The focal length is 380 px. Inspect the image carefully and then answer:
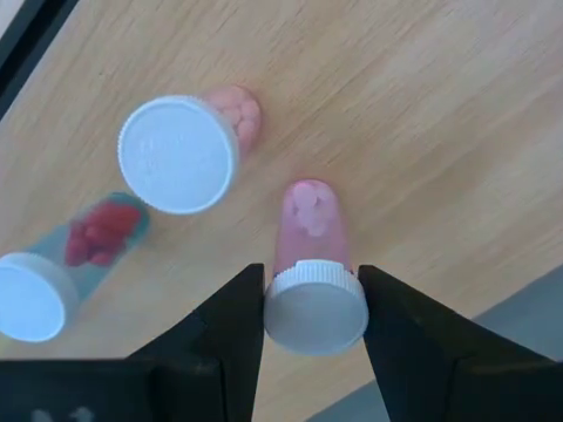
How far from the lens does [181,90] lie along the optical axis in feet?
0.460

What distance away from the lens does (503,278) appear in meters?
0.156

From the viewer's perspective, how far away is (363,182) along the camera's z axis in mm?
147

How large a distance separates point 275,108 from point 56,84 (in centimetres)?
8.4

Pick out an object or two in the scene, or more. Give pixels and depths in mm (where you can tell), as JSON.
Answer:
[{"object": "pink bottle", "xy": [309, 260], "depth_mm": 94}, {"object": "clear bluish bottle", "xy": [58, 270]}]

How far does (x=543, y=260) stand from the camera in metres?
0.151

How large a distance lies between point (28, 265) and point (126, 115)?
0.069m

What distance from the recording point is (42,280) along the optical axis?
99 mm

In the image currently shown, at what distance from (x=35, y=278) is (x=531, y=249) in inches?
6.76

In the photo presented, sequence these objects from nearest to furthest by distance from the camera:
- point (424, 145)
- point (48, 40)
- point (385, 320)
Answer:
1. point (385, 320)
2. point (424, 145)
3. point (48, 40)

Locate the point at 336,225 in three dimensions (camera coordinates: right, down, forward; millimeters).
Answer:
(17, 5, 122)

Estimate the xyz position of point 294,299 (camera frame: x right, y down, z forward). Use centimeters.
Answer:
(0.3, 2.1, 8.9)

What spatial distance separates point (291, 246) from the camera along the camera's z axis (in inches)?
4.33

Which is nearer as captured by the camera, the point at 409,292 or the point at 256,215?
the point at 409,292

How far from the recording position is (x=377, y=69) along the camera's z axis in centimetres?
13.2

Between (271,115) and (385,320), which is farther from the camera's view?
(271,115)

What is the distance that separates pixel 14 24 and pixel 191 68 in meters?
0.095

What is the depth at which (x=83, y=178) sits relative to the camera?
0.515ft
